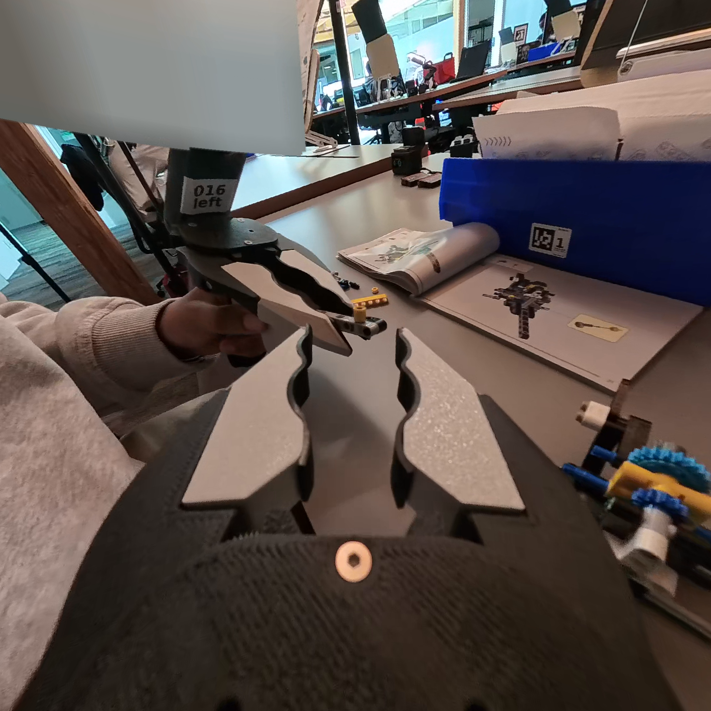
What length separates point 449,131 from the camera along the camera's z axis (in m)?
2.625

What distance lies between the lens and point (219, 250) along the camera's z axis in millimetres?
206

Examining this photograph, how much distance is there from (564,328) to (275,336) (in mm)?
232

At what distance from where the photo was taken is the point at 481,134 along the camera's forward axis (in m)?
0.310

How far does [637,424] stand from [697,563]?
5.8 centimetres

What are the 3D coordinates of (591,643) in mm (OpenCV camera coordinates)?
(33, 40, 42)

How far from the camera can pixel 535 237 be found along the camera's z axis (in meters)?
0.318

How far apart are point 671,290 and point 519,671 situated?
32.8 centimetres

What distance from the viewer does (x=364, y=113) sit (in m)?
2.744

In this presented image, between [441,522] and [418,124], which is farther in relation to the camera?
[418,124]

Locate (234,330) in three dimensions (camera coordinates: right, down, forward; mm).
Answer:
(-99, -20, 243)

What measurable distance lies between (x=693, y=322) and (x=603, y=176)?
5.23 inches

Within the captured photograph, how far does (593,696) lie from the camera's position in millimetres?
38

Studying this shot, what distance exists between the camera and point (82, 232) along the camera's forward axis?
1472 mm

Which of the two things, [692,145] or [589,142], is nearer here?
[692,145]

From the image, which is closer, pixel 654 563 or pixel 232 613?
pixel 232 613

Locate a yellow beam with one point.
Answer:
(370, 301)

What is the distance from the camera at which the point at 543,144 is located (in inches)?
10.47
